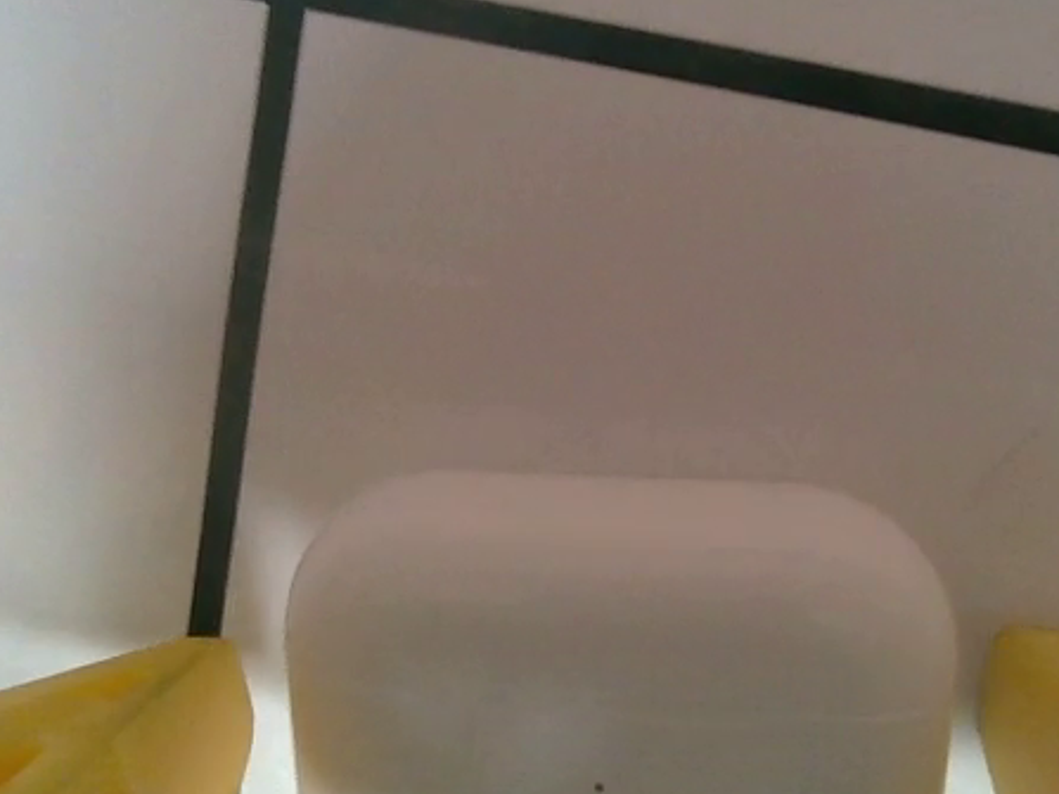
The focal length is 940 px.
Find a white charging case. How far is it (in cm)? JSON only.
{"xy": [574, 683], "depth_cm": 7.8}
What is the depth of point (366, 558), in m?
0.084
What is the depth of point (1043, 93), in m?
0.085
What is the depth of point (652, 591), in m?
0.079
